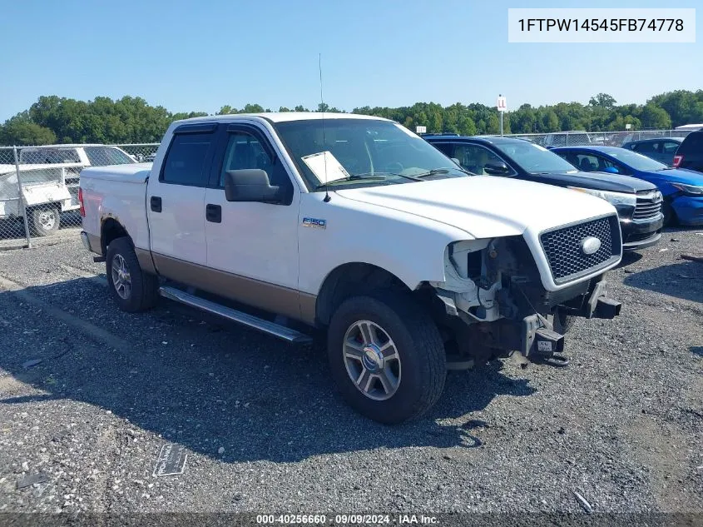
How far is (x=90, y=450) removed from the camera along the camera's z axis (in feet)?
13.1

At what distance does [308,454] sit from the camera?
3893 millimetres

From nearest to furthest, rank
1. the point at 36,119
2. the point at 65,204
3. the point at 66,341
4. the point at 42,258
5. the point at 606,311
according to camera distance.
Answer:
1. the point at 606,311
2. the point at 66,341
3. the point at 42,258
4. the point at 65,204
5. the point at 36,119

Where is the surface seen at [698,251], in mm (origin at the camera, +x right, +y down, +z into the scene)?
(5325, -192, 9414)

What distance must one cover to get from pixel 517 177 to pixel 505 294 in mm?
5711

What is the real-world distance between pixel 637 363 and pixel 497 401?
147 cm

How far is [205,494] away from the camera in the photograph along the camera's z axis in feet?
11.4

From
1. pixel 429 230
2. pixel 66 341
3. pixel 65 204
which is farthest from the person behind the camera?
pixel 65 204

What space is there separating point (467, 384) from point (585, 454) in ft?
3.95

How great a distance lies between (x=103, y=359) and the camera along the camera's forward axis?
18.4 ft

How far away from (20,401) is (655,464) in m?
4.53

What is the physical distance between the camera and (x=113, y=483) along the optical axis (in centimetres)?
362

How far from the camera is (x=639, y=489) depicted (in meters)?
3.43

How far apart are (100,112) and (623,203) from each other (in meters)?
65.8

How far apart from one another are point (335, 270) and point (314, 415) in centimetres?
106

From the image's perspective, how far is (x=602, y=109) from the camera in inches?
2355

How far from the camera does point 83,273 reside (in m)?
9.25

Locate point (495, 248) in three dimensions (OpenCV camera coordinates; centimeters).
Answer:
(91, -9, 387)

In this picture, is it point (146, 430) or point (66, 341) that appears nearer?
point (146, 430)

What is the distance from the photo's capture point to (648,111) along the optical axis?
2162 inches

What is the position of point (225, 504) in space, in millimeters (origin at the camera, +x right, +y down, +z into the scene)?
(-694, 1333, 3389)

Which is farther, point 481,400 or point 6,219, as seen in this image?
point 6,219

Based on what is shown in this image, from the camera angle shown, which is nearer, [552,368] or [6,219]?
[552,368]
